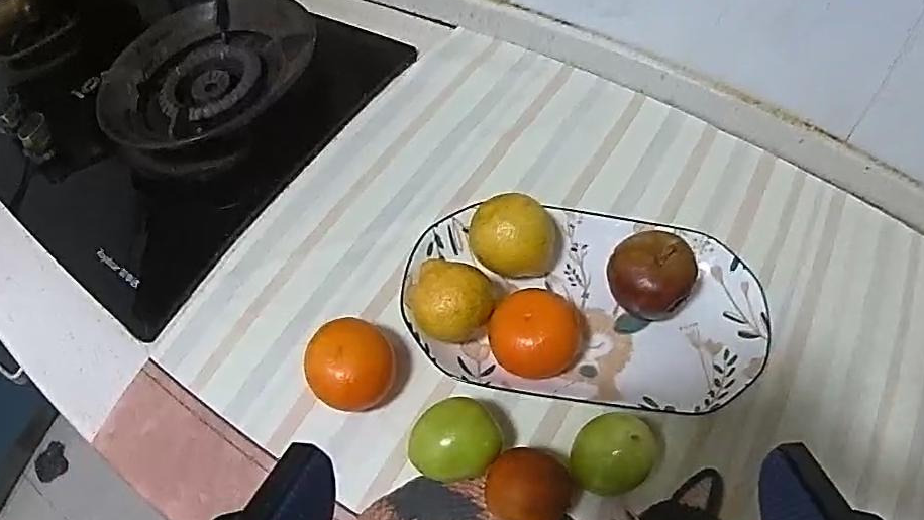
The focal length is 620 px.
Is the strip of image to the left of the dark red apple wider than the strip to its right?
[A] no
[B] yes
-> B
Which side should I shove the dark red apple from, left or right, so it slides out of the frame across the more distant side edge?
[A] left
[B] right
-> B
